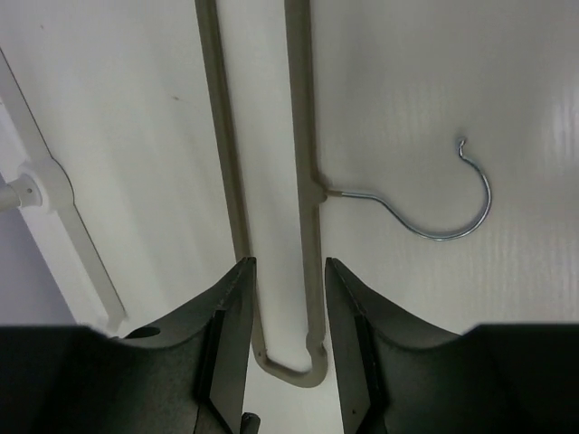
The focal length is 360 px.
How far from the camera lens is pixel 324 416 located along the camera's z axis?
292mm

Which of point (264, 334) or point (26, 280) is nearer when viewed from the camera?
point (264, 334)

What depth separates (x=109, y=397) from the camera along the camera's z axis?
4.0 centimetres

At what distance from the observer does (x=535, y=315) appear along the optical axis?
0.551 ft

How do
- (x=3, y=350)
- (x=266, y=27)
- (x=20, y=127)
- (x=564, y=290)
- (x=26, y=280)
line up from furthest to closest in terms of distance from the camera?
(x=26, y=280), (x=20, y=127), (x=266, y=27), (x=564, y=290), (x=3, y=350)

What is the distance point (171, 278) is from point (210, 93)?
19.0 cm

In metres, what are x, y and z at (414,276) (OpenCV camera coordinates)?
(0.067, 0.031, 0.195)

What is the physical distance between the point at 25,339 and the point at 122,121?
0.290 meters

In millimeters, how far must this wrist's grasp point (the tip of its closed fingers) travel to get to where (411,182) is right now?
77

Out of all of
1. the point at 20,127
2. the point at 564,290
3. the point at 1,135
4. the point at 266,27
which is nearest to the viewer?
the point at 564,290

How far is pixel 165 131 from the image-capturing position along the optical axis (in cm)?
26.1

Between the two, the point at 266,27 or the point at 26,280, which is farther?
the point at 26,280

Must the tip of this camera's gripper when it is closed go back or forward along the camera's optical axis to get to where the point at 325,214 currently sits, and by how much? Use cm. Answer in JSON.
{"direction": "forward", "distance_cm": 6.3}

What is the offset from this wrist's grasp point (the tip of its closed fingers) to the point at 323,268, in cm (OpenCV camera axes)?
(2.1, 1.2, 8.0)

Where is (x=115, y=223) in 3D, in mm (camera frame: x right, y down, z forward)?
(-180, 3, 356)

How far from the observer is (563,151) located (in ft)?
0.453

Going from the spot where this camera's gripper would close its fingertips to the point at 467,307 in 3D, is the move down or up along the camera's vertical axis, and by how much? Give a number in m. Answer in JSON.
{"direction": "down", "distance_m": 0.027}

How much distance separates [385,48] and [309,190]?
0.280 ft

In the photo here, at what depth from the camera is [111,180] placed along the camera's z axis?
328 millimetres

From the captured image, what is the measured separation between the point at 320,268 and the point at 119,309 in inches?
12.15

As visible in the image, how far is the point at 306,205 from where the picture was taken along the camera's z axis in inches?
8.52

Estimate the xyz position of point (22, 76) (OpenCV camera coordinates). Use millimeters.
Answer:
(-267, -142, 345)

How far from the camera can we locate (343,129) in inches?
7.28

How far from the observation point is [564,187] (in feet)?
0.467

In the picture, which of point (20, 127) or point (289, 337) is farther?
point (20, 127)

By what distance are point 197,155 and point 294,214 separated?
0.280 ft
